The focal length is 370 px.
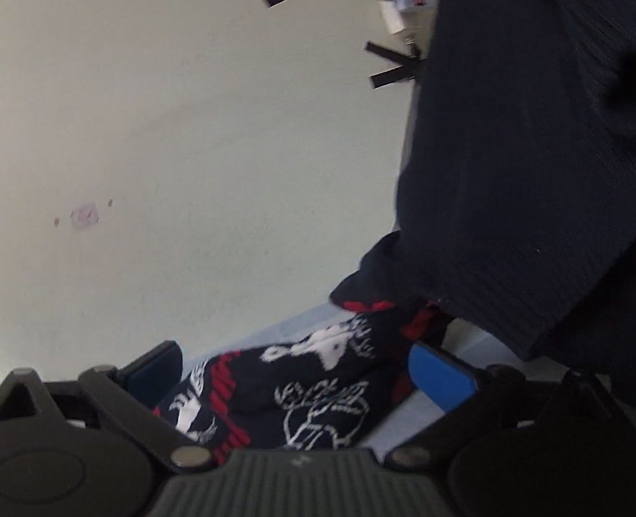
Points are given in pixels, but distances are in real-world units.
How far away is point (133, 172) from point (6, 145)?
0.187 m

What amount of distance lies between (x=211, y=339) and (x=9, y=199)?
12.78 inches

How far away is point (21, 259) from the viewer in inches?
14.22

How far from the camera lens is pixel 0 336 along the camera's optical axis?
0.360 m

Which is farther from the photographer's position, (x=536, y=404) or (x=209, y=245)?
(x=209, y=245)

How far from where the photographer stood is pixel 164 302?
42.8 cm

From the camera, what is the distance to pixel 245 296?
0.458 meters

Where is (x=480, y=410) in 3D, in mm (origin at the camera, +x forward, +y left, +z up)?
(74, -37, -34)

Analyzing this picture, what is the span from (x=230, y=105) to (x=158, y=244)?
0.621ft

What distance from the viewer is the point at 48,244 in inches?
14.66

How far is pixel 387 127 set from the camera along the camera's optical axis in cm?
48.6

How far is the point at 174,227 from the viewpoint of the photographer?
1.381 feet

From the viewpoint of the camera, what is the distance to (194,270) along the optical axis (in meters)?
0.435

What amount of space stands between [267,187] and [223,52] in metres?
0.185

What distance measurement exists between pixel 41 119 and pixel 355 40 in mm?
430

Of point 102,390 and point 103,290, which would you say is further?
point 103,290

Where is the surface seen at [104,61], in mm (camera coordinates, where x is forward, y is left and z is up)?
(358, 260, 244)

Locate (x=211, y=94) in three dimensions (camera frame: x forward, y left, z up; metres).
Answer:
(0.411, 0.128, 0.200)

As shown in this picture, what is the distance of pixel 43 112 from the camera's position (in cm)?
34.2

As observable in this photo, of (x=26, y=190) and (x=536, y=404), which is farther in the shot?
(x=26, y=190)
